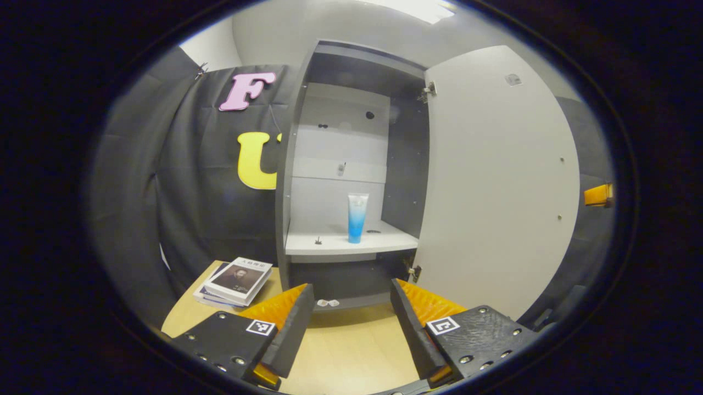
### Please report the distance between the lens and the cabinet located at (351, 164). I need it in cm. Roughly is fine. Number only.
69

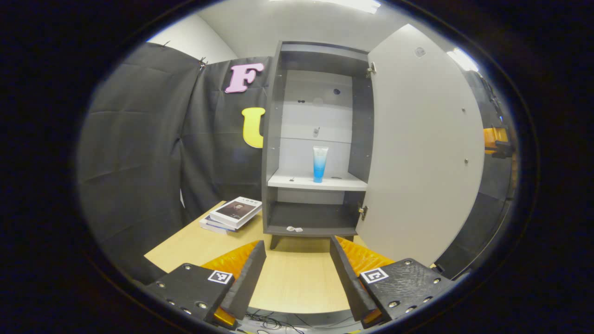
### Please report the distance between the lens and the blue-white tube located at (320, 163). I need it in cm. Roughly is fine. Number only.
52

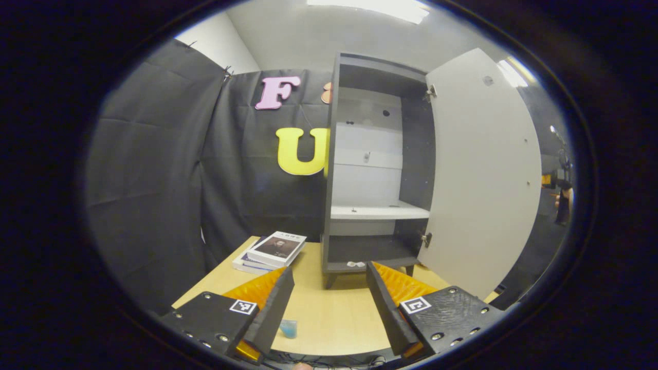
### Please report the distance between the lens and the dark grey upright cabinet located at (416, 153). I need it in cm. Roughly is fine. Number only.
65

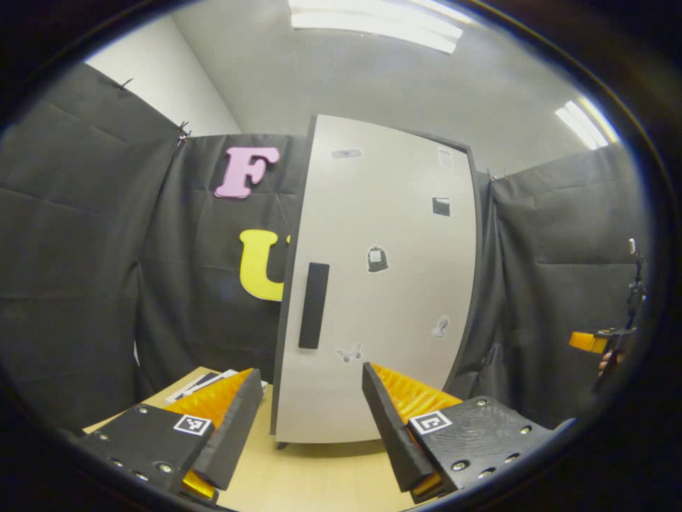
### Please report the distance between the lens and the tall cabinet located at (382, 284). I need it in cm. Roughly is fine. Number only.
40

